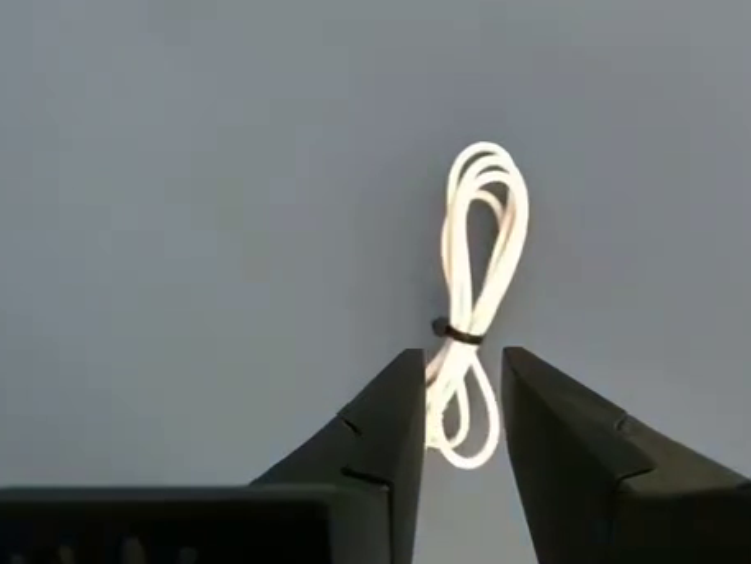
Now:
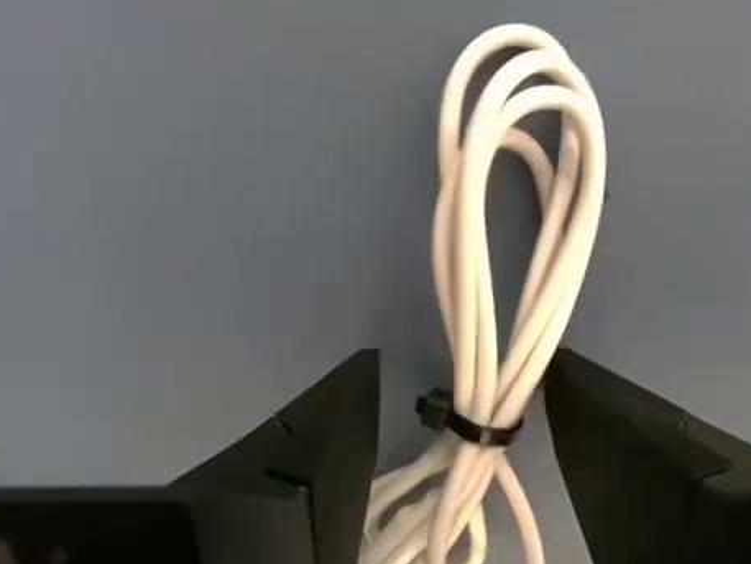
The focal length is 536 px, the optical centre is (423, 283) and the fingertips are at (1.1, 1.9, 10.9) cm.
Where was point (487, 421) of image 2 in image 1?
[467, 330]
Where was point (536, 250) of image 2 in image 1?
[492, 242]
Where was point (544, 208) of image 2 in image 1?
[499, 226]
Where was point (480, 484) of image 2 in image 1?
[463, 366]
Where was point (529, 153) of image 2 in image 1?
[490, 201]
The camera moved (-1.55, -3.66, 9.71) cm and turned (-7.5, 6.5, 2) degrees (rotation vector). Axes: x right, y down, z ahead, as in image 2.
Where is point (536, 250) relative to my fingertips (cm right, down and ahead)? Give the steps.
In image 1: (492, 242)
Lens distortion: small
Corrected for the turn = (492, 242) rotated by (7.5, -6.5, -2) degrees = (429, 169)
Disparity in x = 429 - 536 = -107 px
Pixels from centre = 429 - 423 = 6 px
Depth = (focal length · move right - pixels from centre · move ahead) / disparity = (536 · (-1.55) - 6 · 9.71) / (-107) = (-830.8 - 58.26) / (-107) = -889.06 / (-107) = 8.3 cm
Right of the camera = (x - centre x) · depth / focal length = (536 - 423) · 8.3 / 536 = 1.7 cm
Down from the camera = (y - centre y) · depth / focal length = (250 - 283) · 8.3 / 536 = -0.5 cm
Offset = (right, down, depth) - fingertips = (1.7, -0.5, 8.3) - (1.1, 1.9, 10.9) = (0.6, -2.4, -2.6) cm
Would the fingertips close on that exact spot? no
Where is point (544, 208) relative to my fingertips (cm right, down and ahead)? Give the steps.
In image 1: (499, 226)
Lens distortion: small
Corrected for the turn = (499, 226) rotated by (7.5, -6.5, -2) degrees = (435, 153)
Disparity in x = 435 - 544 = -109 px
Pixels from centre = 435 - 423 = 12 px
Depth = (focal length · move right - pixels from centre · move ahead) / disparity = (536 · (-1.55) - 12 · 9.71) / (-109) = (-830.8 - 116.52) / (-109) = -947.32 / (-109) = 8.7 cm
Right of the camera = (x - centre x) · depth / focal length = (544 - 423) · 8.7 / 536 = 2.0 cm
Down from the camera = (y - centre y) · depth / focal length = (208 - 283) · 8.7 / 536 = -1.2 cm
Offset = (right, down, depth) - fingertips = (2.0, -1.2, 8.7) - (1.1, 1.9, 10.9) = (0.9, -3.1, -2.2) cm
Would the fingertips close on that exact spot? no
